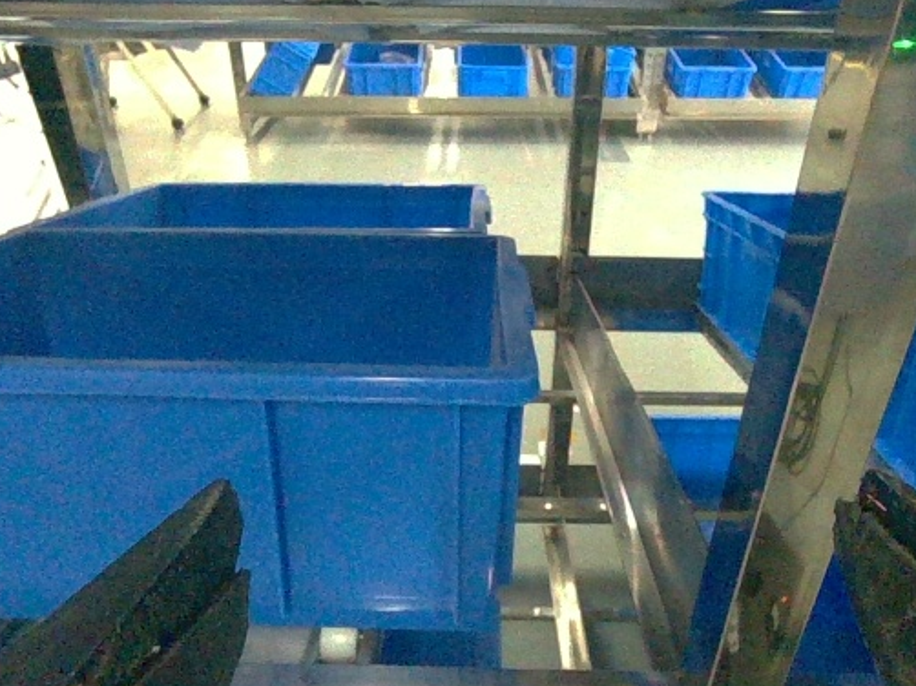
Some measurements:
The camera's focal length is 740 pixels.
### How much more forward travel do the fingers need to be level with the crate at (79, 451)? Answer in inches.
9.1 inches

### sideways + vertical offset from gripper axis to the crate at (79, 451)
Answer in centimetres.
left: 22.4 centimetres, down: 18.9 centimetres

